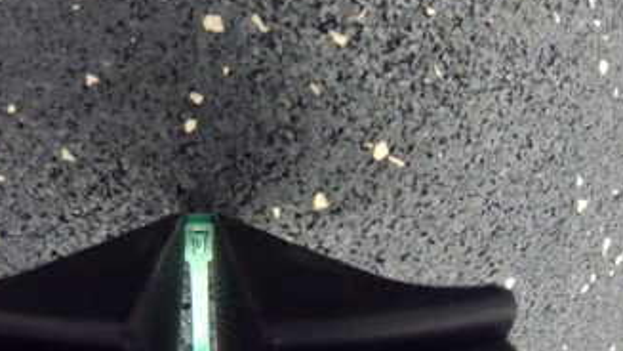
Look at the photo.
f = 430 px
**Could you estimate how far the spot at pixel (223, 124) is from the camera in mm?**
~111 millimetres

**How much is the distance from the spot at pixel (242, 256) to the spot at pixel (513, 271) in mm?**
~114 millimetres

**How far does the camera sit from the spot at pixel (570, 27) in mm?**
~123 millimetres

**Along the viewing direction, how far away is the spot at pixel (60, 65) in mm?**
~99 millimetres

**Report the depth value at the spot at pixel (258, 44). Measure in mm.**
~107 millimetres

